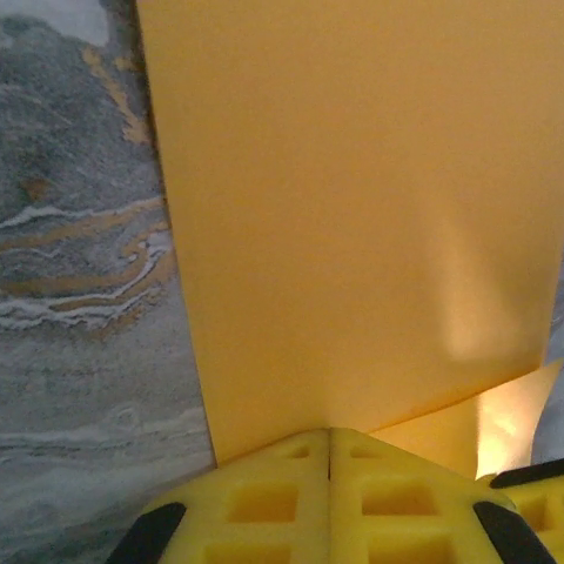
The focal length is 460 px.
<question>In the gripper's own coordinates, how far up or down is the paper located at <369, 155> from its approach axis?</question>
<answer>up 5.6 cm</answer>
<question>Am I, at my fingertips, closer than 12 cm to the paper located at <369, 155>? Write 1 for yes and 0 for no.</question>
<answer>1</answer>
